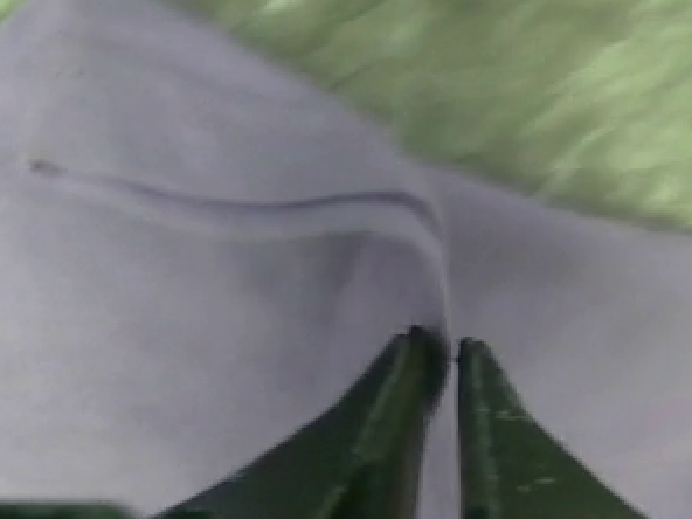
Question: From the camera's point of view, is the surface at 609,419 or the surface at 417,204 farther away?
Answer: surface at 609,419

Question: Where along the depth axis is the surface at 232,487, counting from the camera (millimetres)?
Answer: 88

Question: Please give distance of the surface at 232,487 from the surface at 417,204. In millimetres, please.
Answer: 96

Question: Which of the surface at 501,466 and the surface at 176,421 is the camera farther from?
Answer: surface at 176,421

